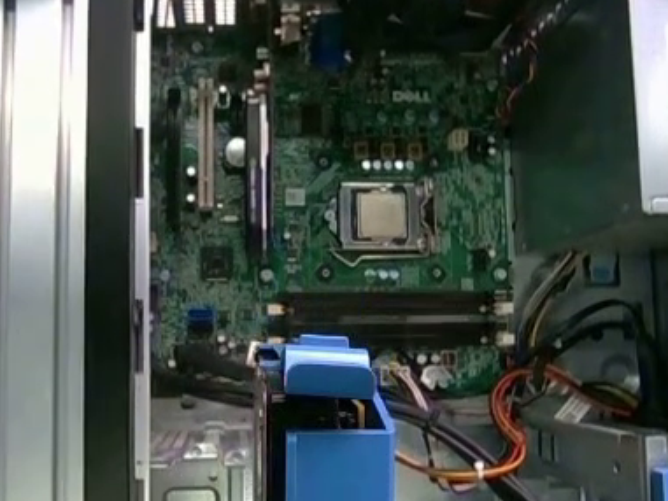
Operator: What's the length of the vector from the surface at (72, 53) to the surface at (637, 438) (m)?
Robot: 0.417m
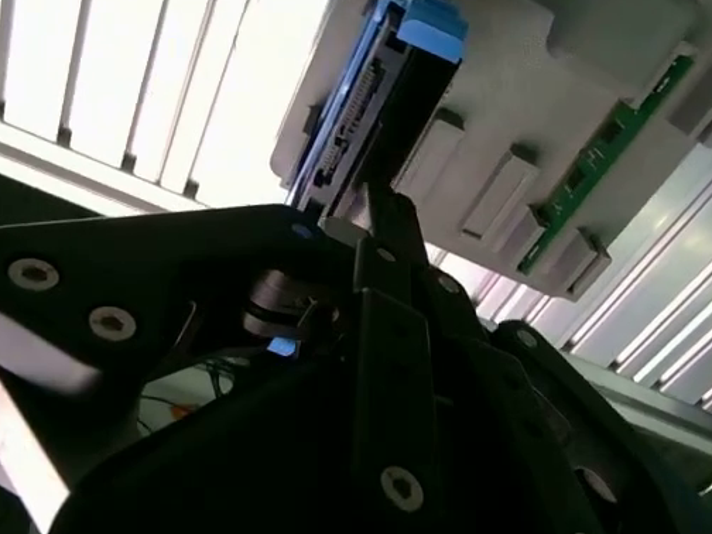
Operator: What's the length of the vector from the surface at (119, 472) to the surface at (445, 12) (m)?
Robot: 0.125m
